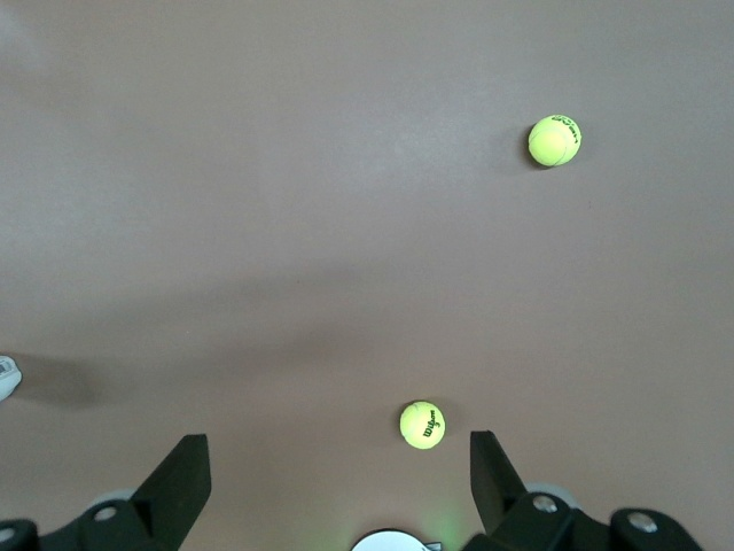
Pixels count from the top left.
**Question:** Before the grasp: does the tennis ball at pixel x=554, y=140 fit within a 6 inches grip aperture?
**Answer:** Yes.

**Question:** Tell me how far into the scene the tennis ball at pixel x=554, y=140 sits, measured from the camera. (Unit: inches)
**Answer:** 23.1

